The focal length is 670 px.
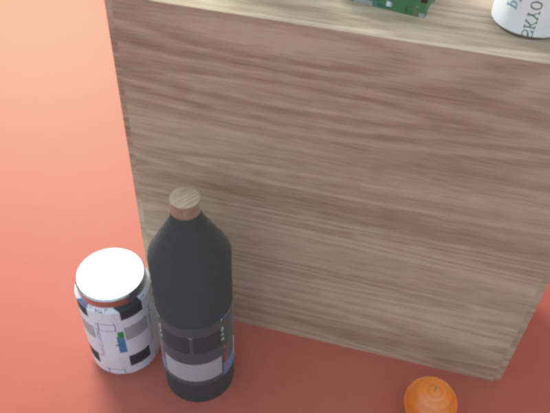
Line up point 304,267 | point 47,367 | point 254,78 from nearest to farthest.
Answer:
point 254,78 < point 304,267 < point 47,367

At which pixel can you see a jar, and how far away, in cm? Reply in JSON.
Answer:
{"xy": [117, 310], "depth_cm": 76.4}

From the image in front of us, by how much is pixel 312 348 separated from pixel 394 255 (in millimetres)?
211

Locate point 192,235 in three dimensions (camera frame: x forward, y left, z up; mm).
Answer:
(656, 80, -29)

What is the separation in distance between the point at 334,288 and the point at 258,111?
0.265m

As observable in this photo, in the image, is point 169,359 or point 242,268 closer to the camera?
point 169,359

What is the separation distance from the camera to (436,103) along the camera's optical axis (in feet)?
1.986

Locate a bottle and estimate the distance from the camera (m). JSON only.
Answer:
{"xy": [193, 299], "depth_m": 0.688}

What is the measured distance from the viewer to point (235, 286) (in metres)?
0.869

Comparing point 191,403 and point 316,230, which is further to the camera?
point 191,403

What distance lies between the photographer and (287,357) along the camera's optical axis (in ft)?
2.898

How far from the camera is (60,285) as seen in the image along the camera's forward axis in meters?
0.956

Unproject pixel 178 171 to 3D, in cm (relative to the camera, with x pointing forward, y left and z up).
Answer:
(74.9, 10.8, 4.0)

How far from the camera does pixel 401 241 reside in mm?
736

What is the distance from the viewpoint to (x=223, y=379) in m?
0.822

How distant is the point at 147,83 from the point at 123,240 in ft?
1.317

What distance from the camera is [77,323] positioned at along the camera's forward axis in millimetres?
912

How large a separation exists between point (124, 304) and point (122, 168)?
1.376ft

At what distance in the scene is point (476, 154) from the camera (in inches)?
24.89
